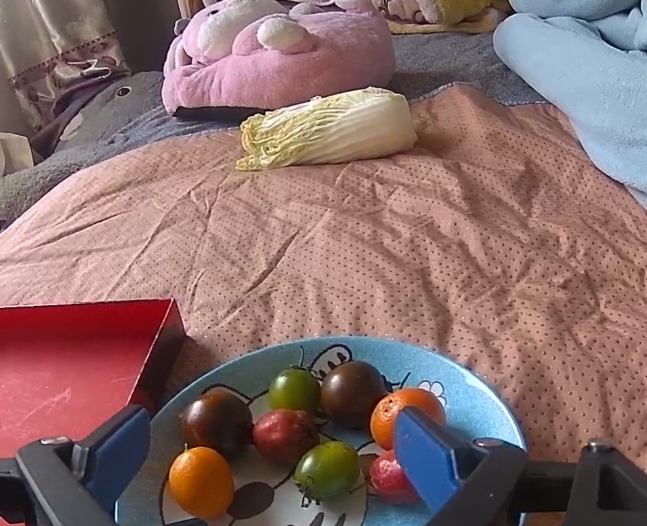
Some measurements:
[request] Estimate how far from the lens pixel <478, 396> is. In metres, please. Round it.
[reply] 0.26
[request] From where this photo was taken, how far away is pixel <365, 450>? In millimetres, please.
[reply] 263
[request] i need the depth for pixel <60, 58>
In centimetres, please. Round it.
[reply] 144
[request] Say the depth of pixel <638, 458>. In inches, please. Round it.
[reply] 9
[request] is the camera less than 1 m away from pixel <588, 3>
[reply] Yes
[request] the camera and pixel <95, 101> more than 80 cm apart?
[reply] Yes
